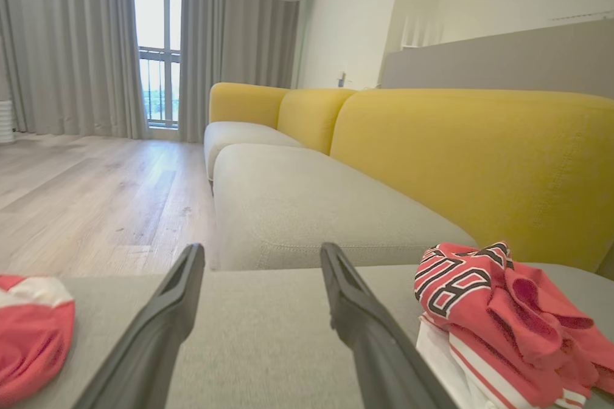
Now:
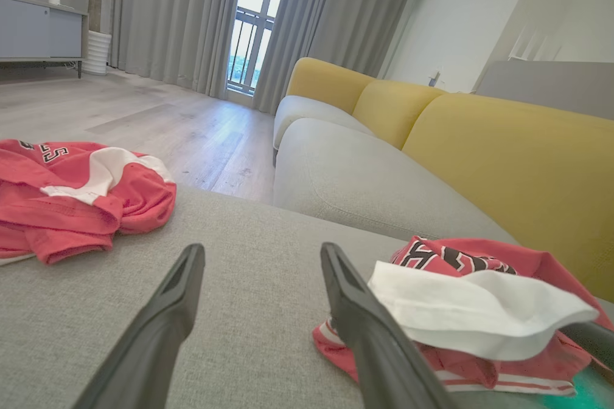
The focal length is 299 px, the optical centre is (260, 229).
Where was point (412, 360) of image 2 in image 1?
on the gripper
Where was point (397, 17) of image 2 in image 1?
[294, 28]
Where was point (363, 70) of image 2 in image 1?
[276, 83]
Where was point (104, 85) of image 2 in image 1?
[14, 154]
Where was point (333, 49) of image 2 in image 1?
[243, 68]
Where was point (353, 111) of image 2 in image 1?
[277, 125]
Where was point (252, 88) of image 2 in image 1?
[174, 121]
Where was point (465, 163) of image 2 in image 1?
[389, 155]
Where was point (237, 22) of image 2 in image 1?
[143, 61]
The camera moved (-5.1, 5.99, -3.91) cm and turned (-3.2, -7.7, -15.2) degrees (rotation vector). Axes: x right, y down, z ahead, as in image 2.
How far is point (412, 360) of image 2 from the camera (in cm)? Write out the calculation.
Match in image 1: it moves with the camera, so can't triangulate
Estimated depth ≈ 7.1 cm
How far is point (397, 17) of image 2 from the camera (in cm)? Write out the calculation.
Match in image 1: (294, 28)
Lens distortion: too large to triangulate
Estimated depth ≈ 300.9 cm
